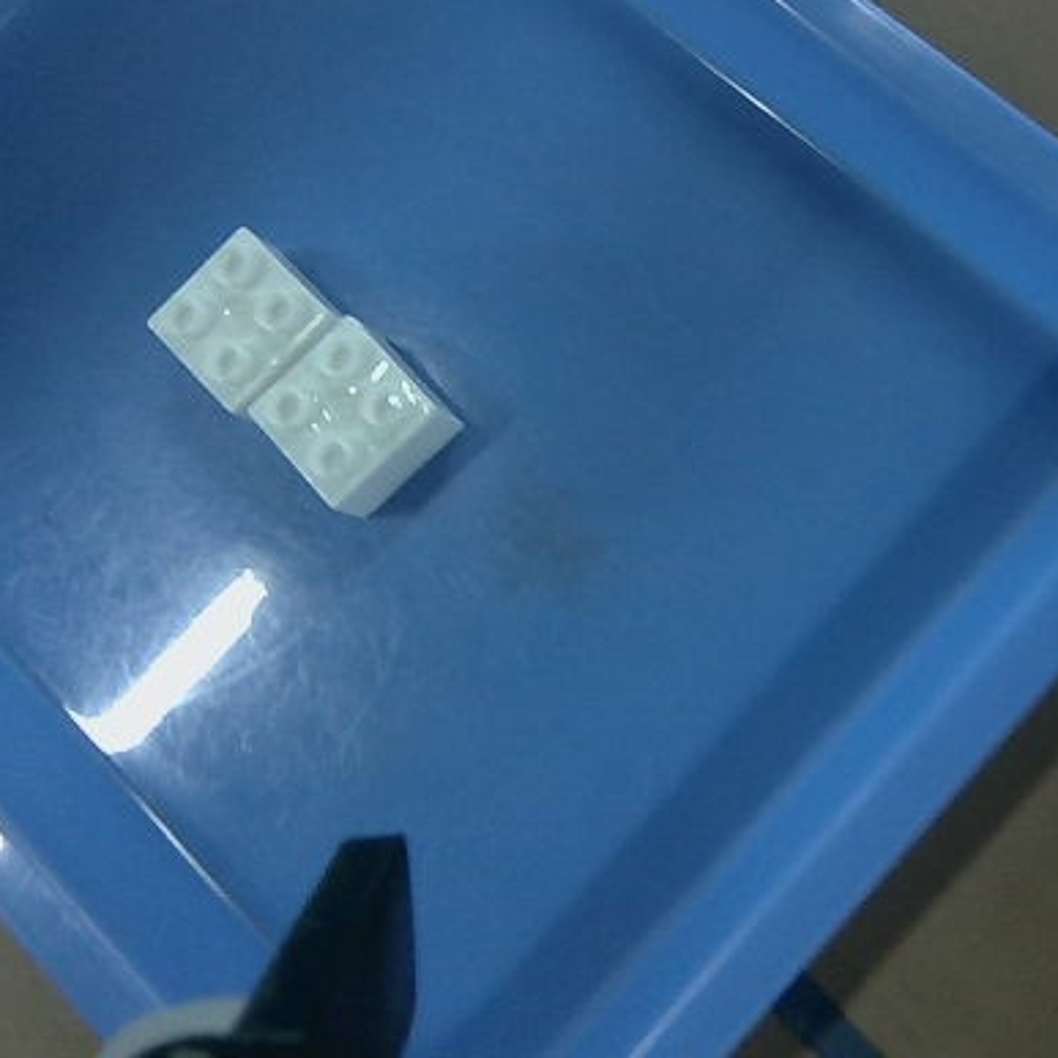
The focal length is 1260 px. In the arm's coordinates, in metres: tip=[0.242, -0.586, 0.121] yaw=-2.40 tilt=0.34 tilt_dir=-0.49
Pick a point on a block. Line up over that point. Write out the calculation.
Block: pixel (348, 414)
Where the gripper would land: (817, 801)
Error right in the picture ≈ -0.103 m
Error up in the picture ≈ 0.085 m
Picture right, in the arm's axes = (cos(yaw), sin(yaw)) = (cos(-2.40), sin(-2.40)) = (-0.737, -0.675)
Picture up, in the arm's axes = (-sin(yaw), cos(yaw)) = (0.675, -0.737)
Move = error right · picture right + error up · picture up = -0.103 · (-0.737, -0.675) + 0.085 · (0.675, -0.737) = (0.133, 0.007) m
Target = tip + move = (0.242, -0.586) + (0.133, 0.007) = (0.375, -0.579) m
Distance to move = √(0.133² + 0.007²) = 0.133 m
Already lined up (within 0.02 m)? 0.133 ≥ 0.02, so no
